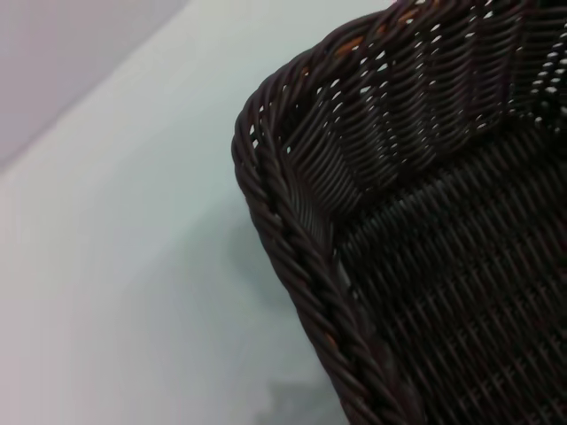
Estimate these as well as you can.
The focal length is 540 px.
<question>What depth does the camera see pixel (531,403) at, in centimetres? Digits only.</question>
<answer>35</answer>
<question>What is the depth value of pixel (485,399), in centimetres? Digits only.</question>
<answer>36</answer>
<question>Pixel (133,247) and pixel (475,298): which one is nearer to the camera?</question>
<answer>pixel (475,298)</answer>
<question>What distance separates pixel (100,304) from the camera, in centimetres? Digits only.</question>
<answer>44</answer>
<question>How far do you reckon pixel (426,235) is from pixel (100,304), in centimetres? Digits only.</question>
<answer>26</answer>
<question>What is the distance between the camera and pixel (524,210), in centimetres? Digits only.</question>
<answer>39</answer>
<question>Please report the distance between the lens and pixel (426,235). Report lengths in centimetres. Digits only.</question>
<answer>40</answer>
